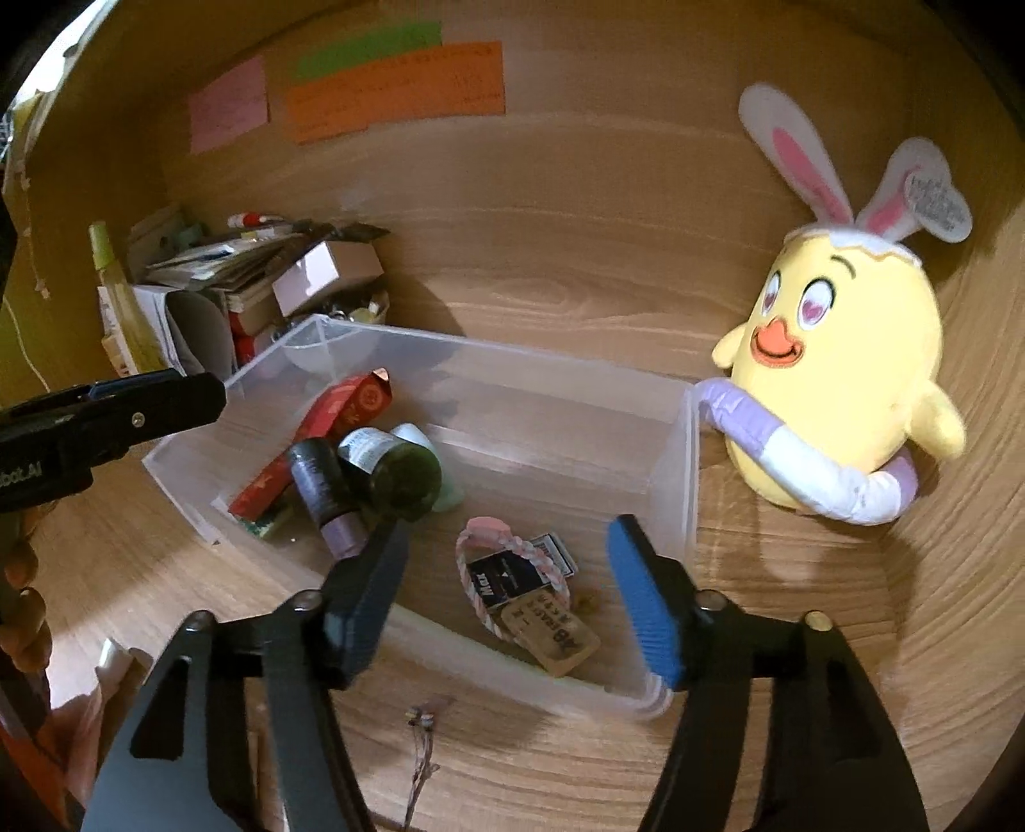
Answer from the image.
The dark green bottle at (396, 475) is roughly 4 centimetres across.
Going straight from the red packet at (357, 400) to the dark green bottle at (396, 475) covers 8 centimetres.
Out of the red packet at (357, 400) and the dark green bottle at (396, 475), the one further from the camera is the red packet.
